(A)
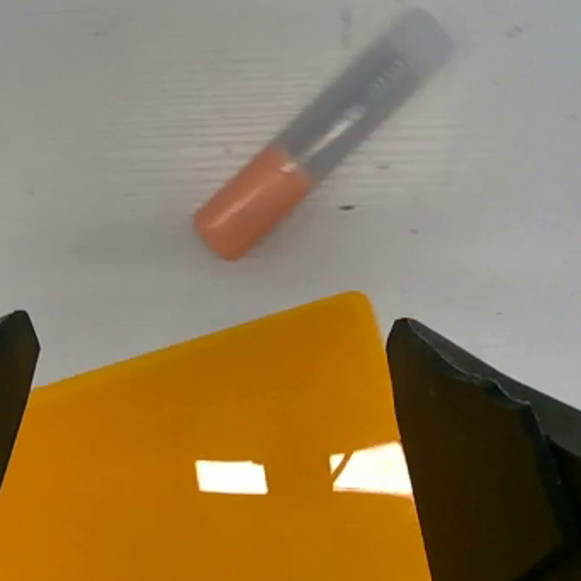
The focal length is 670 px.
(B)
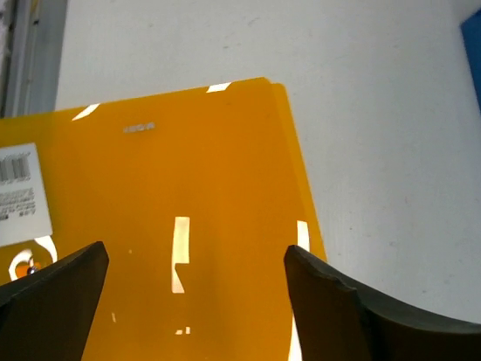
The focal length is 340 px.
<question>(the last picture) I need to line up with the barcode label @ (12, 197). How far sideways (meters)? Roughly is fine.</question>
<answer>0.14 metres left.</answer>
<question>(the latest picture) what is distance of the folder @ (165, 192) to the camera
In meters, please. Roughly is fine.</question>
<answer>0.26 metres.</answer>
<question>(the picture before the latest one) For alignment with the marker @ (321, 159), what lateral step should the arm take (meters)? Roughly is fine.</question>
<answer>0.04 metres right.</answer>
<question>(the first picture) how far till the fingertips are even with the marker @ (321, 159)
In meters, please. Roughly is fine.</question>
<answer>0.11 metres.</answer>
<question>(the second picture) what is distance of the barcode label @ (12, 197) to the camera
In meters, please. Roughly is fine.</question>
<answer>0.25 metres.</answer>
